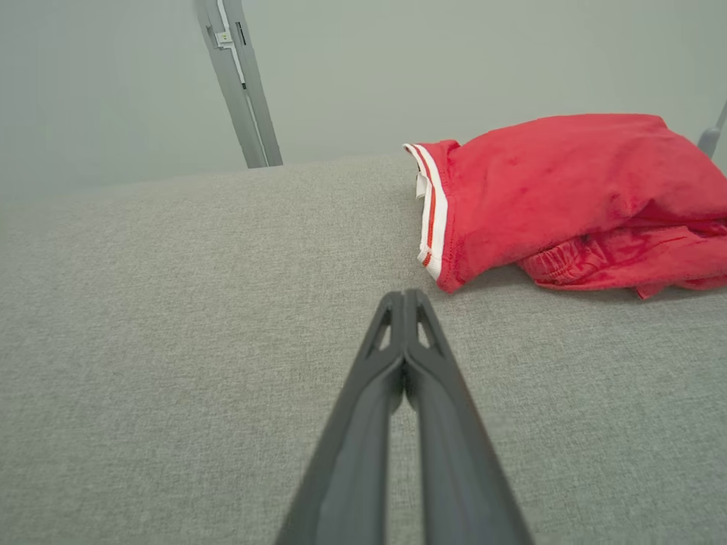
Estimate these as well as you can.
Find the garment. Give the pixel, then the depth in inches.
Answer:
<588, 197>, 9 in
